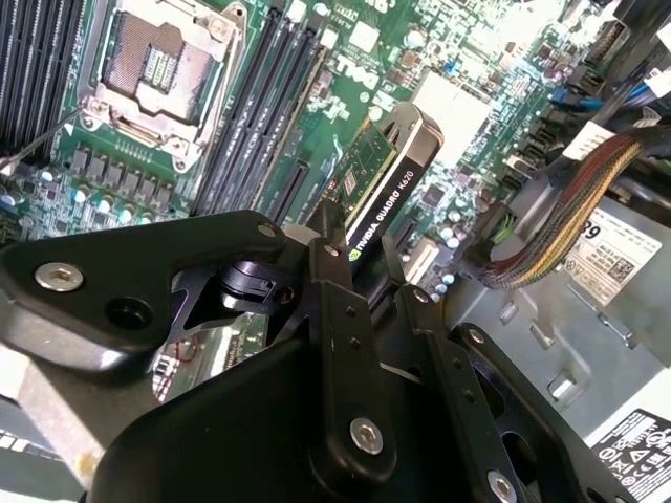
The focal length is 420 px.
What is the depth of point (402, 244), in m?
0.280
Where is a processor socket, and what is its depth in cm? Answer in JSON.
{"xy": [166, 60], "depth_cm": 22.9}
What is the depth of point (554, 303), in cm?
22.1
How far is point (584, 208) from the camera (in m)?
0.200
